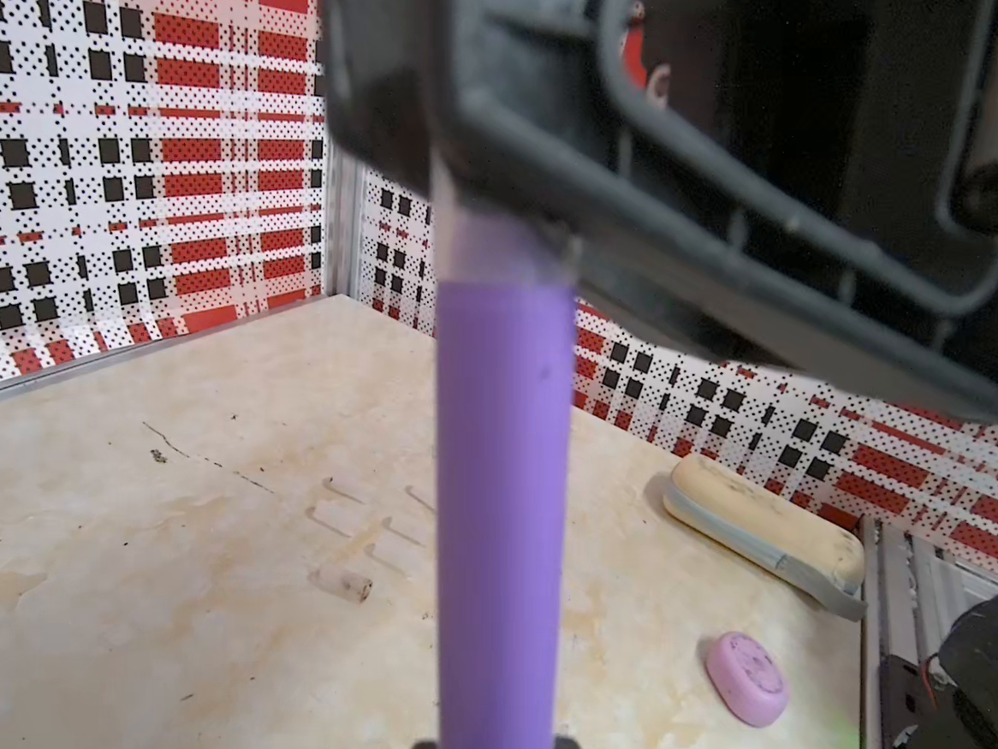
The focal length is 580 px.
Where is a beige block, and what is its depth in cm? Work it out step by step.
Pixel: (764, 527)
Edges: (754, 563), (790, 502)
Size in pixels = sqrt((790 - 754)**2 + (563 - 502)**2) = 71 px
Actual size ~ 6.4 cm
Depth = focal length * actual size / size in pixels = 580 * 6.4 / 71 = 52.3 cm
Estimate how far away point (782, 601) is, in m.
0.490
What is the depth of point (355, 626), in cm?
38.5
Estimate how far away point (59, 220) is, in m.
0.537
